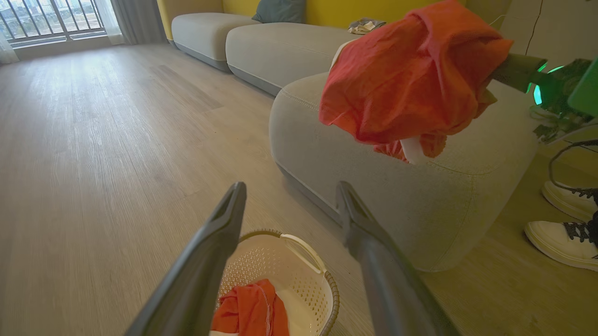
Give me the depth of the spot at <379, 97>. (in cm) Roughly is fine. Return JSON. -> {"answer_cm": 19}
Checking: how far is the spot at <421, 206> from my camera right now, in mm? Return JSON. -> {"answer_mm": 382}
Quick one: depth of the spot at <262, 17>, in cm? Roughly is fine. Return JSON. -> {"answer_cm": 171}
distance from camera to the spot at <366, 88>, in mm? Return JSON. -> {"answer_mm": 196}
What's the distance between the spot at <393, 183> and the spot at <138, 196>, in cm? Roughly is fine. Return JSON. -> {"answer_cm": 77}
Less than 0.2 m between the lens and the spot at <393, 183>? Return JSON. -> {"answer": false}
